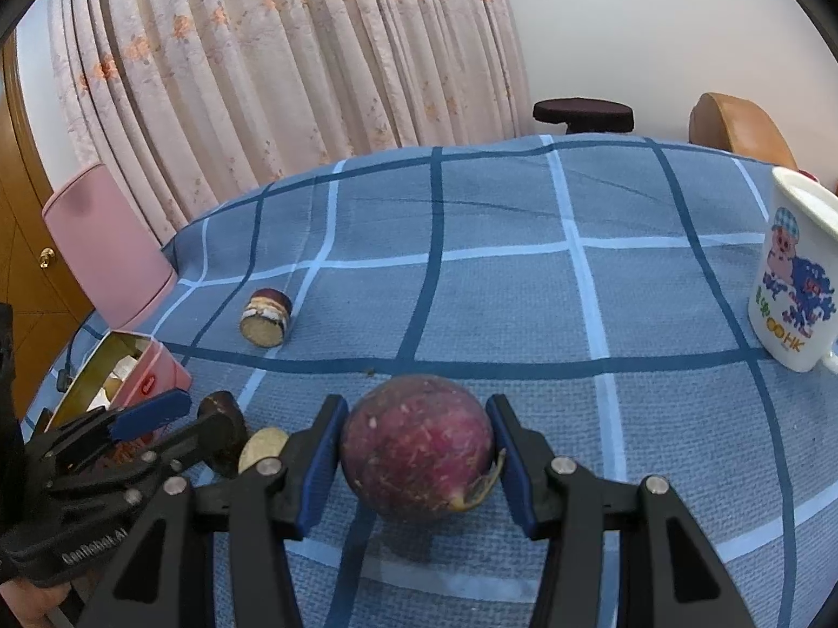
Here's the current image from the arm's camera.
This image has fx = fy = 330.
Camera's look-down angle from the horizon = 41 degrees
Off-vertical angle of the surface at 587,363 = 90 degrees
